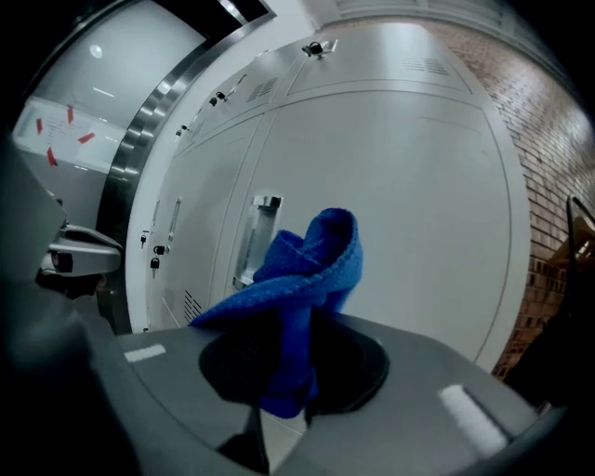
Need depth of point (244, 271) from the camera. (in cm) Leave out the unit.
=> 14.5
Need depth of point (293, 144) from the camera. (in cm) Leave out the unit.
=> 14.1
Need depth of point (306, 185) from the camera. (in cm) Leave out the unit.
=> 12.6
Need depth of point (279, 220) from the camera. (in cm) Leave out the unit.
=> 13.3
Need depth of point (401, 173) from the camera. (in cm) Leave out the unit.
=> 9.0
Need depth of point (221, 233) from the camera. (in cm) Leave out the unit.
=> 17.2
